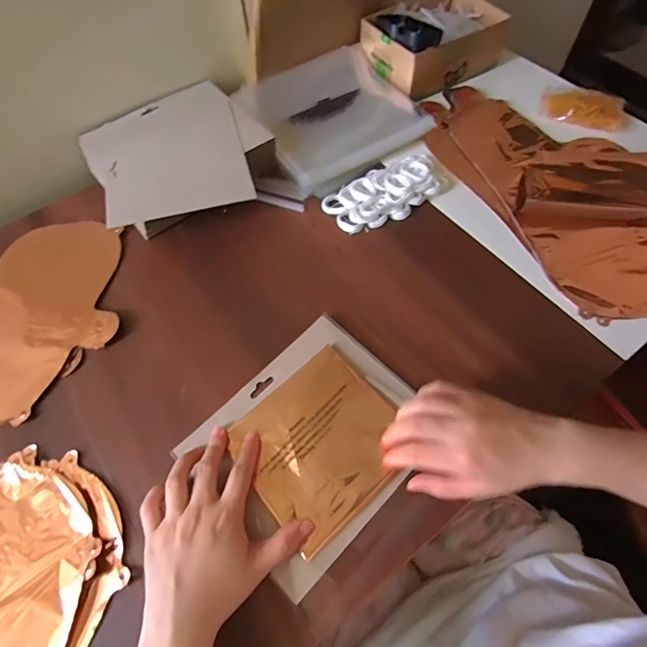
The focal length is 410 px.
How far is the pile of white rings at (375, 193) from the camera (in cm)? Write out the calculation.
Opposite edges: (325, 213), (433, 159)
Actual span: about 15.0 cm
Span in the image = sqrt((433 - 325)^2 + (213 - 159)^2) = 121 px
Distance from the camera = focal length * actual span / span in the image = 410 * 15.0 / 121 = 50.8 cm
